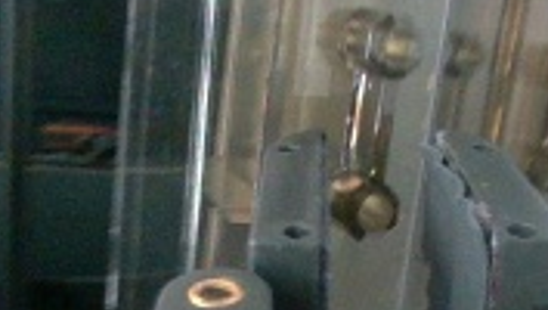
In this picture, how far from the camera is pixel (69, 230), in cm?
=> Depth: 123.5 cm.
What's the distance from my viewpoint to pixel (391, 44), in cm?
=> 12.7 cm, roughly.
How much is the distance from pixel (391, 44) to pixel (326, 54), in cm?
=> Around 1.3 cm, point to point.
how far between pixel (57, 184) and pixel (298, 308)
Measure in cm.
=> It's about 120.8 cm.
